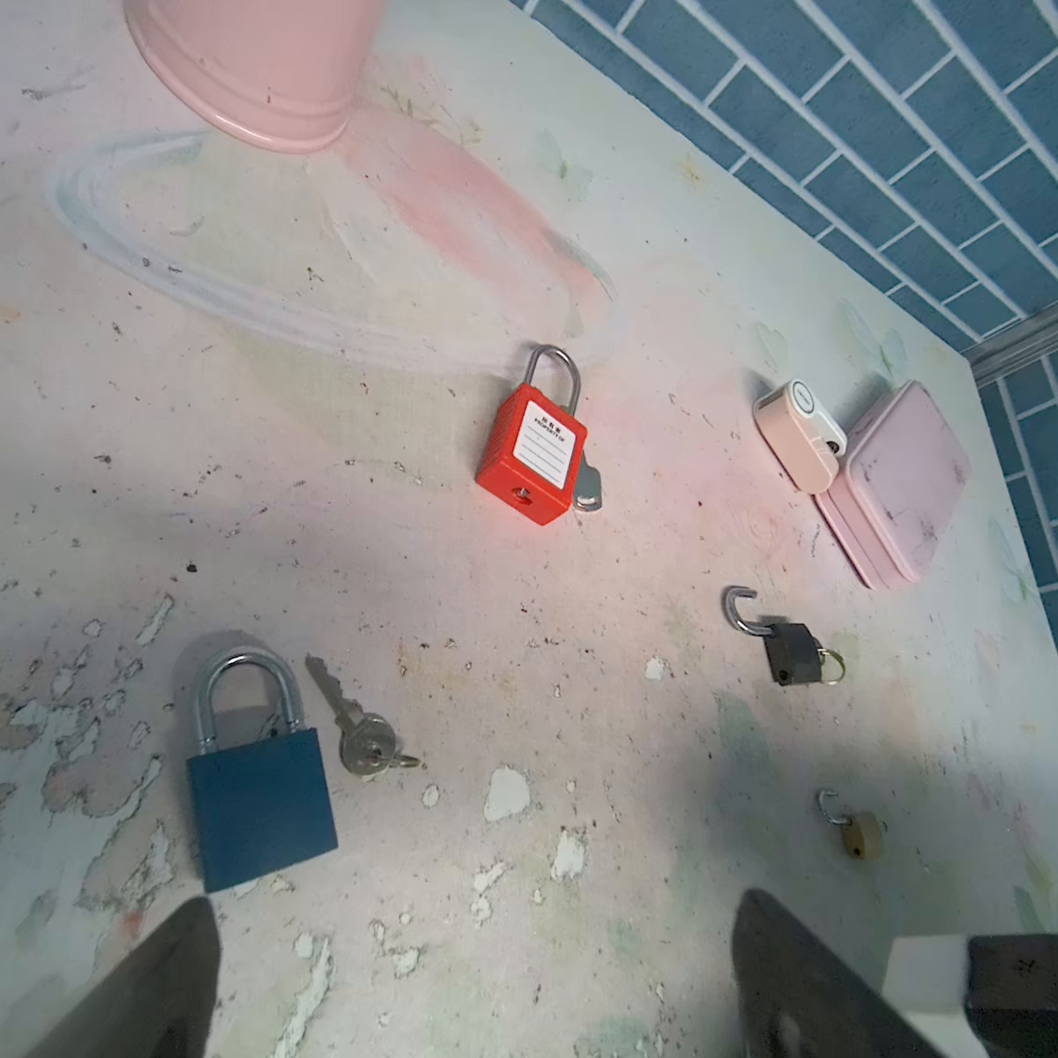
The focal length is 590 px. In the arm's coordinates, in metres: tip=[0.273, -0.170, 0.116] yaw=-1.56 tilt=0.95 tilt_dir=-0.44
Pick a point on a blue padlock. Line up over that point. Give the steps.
Blue padlock: at (258, 796)
Going straight down, the gripper lands at: (277, 873)
Offset right in the image: about -0.011 m
Offset up in the image: about 0.020 m
Image right, in the arm's axes = (cos(yaw), sin(yaw)) = (cos(-1.56), sin(-1.56)) = (0.011, -1.000)
Image up, in the arm's axes = (-sin(yaw), cos(yaw)) = (1.000, 0.011)
Move = offset right * image right + offset up * image up = -0.011 * (0.011, -1.000) + 0.020 * (1.000, 0.011) = (0.020, 0.011) m
Target = tip + move = (0.273, -0.170) + (0.020, 0.011) = (0.293, -0.159) m
Length of the move = sqrt(0.020^2 + 0.011^2) = 0.023 m
Lined up before the move (within 0.02 m)? 0.023 >= 0.02, so no
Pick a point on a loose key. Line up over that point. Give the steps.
Loose key: at (360, 728)
Going straight down, the gripper lands at: (277, 873)
Offset right in the image: about 0.023 m
Offset up in the image: about 0.041 m
Image right, in the arm's axes = (cos(yaw), sin(yaw)) = (cos(-1.56), sin(-1.56)) = (0.011, -1.000)
Image up, in the arm's axes = (-sin(yaw), cos(yaw)) = (1.000, 0.011)
Move = offset right * image right + offset up * image up = 0.023 * (0.011, -1.000) + 0.041 * (1.000, 0.011) = (0.041, -0.023) m
Target = tip + move = (0.273, -0.170) + (0.041, -0.023) = (0.314, -0.193) m
Length of the move = sqrt(0.041^2 + (-0.023)^2) = 0.047 m
Lined up before the move (within 0.02 m)? 0.047 >= 0.02, so no
